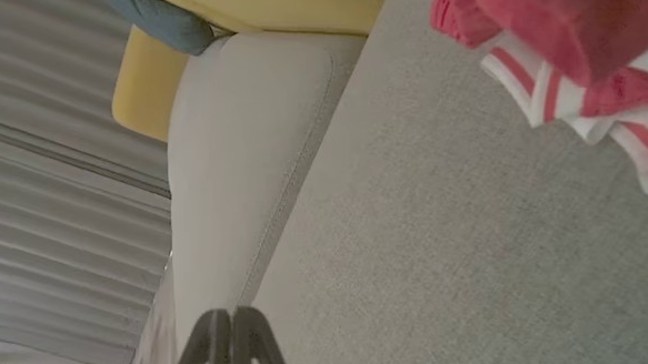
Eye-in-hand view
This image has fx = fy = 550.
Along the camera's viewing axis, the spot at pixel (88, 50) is 357.7 centimetres out.
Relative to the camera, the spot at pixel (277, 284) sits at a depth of 42.1 centimetres.
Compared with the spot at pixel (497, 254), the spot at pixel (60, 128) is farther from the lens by 341.8 centimetres.
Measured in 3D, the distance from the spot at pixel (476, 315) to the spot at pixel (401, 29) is 22.3 centimetres.
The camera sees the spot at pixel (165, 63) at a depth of 279.7 centimetres.
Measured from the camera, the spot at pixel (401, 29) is 38.0 centimetres away.
